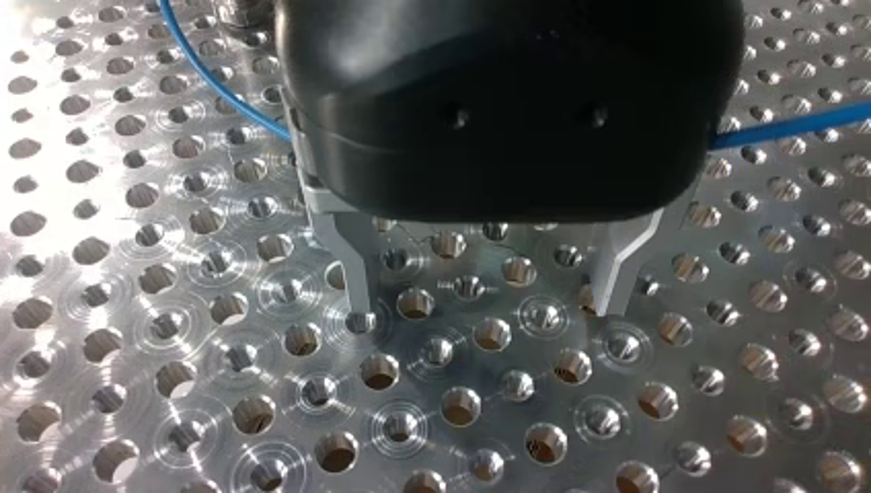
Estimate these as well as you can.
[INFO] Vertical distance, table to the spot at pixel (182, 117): 0.0cm
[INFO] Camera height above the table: 13.4cm
